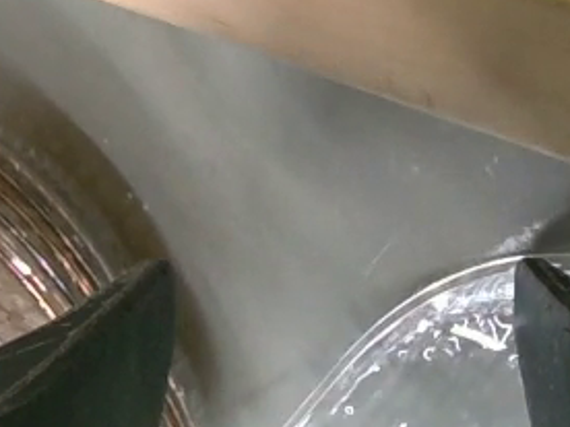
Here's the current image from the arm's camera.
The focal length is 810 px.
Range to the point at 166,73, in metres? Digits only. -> 0.178
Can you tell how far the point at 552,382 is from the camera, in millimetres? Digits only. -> 121
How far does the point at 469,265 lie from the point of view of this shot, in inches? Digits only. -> 6.2
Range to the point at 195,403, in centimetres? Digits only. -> 21.7
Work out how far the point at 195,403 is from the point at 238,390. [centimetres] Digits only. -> 1.3
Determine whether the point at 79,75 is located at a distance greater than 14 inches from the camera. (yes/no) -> no
